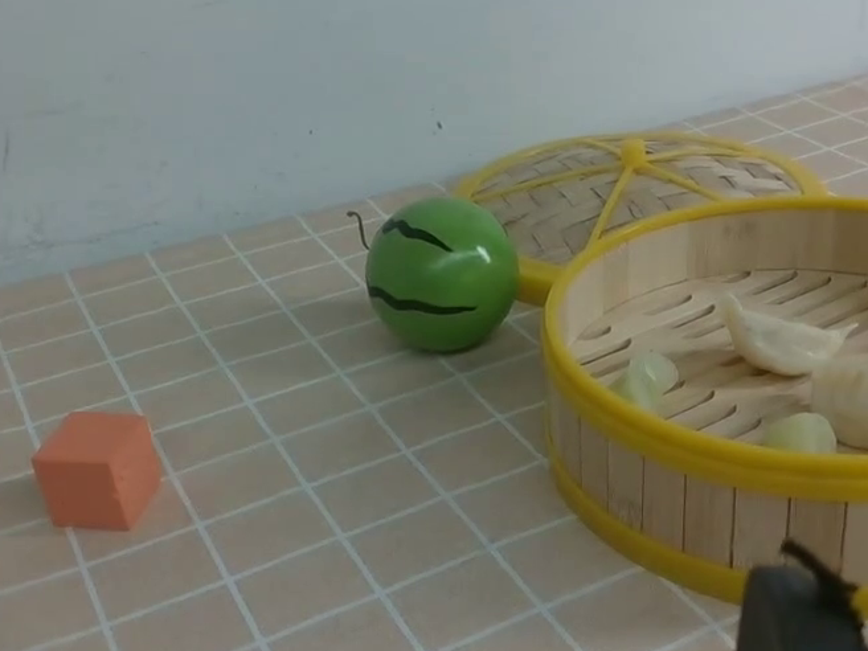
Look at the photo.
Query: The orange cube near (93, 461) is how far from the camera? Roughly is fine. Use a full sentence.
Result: Looking through the camera, the orange cube near (93, 461) is about 48 centimetres away.
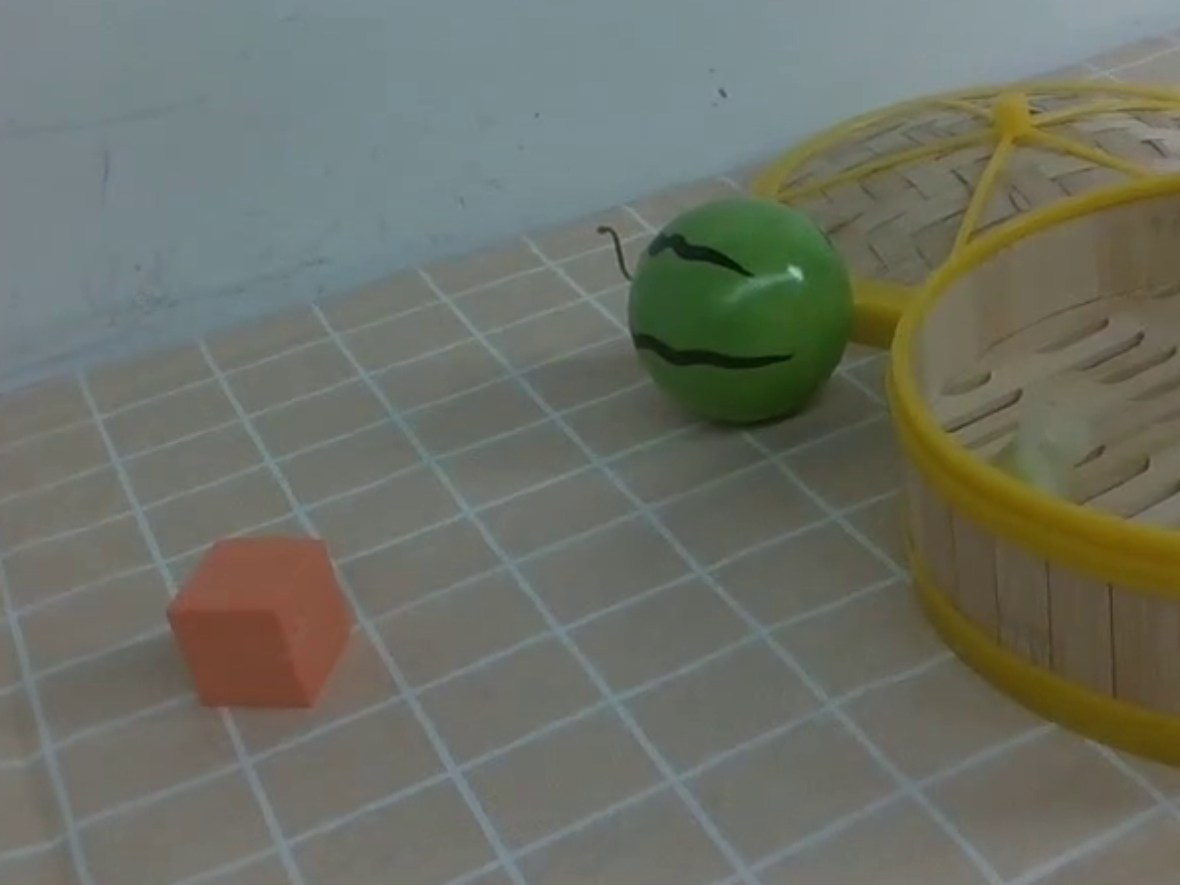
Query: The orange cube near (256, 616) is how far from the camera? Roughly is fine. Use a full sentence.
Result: Looking through the camera, the orange cube near (256, 616) is about 50 centimetres away.
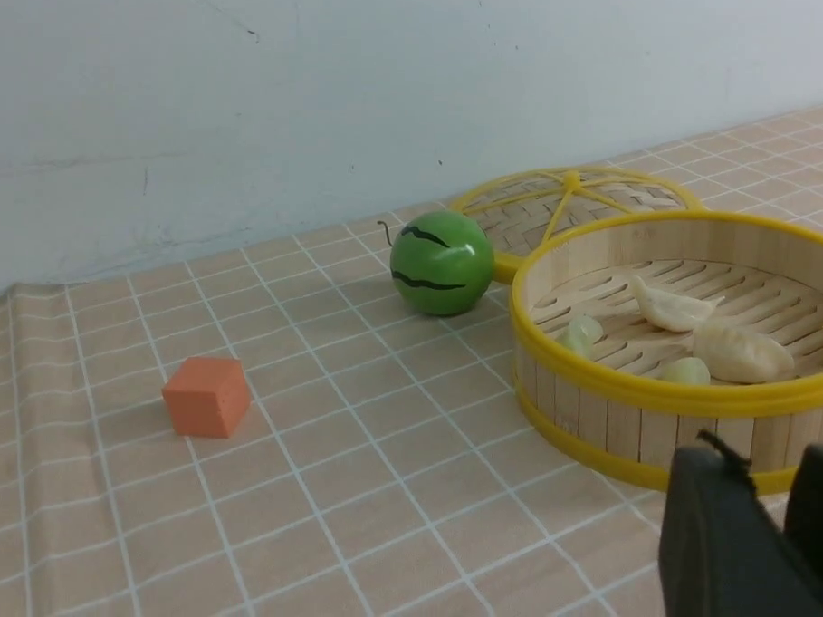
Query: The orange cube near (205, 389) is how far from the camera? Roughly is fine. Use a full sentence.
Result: Looking through the camera, the orange cube near (205, 389) is about 48 centimetres away.
